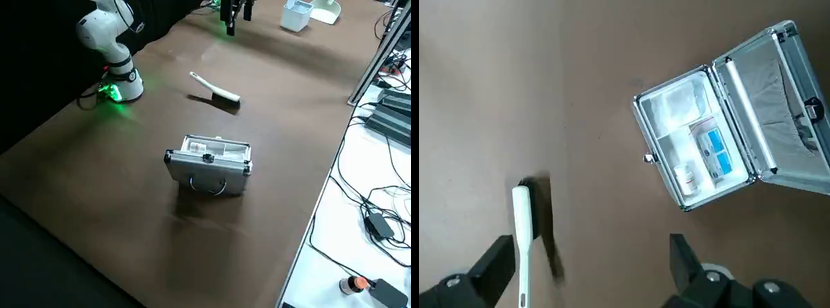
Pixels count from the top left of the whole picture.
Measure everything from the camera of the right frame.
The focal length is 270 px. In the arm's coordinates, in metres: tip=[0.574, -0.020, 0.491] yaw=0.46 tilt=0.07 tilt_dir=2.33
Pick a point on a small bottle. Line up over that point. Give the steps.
Small bottle: pixel (686, 181)
Spot straight below the gripper: (611, 157)
Error right in the picture ≈ 0.152 m
Error up in the picture ≈ -0.041 m
Picture right, in the arm's axes = (cos(yaw), sin(yaw)) = (cos(0.46), sin(0.46)) = (0.896, 0.444)
Picture up, in the arm's axes = (-sin(yaw), cos(yaw)) = (-0.444, 0.896)
Move = error right × picture right + error up × picture up = 0.152 × (0.896, 0.444) + (-0.041) × (-0.444, 0.896) = (0.154, 0.031) m
New position = tip + move = (0.574, -0.020) + (0.154, 0.031) = (0.728, 0.011) m
Length of the move = √(0.154² + 0.031²) = 0.157 m
Lined up to begin with (within 0.02 m)? 0.157 ≥ 0.02, so no
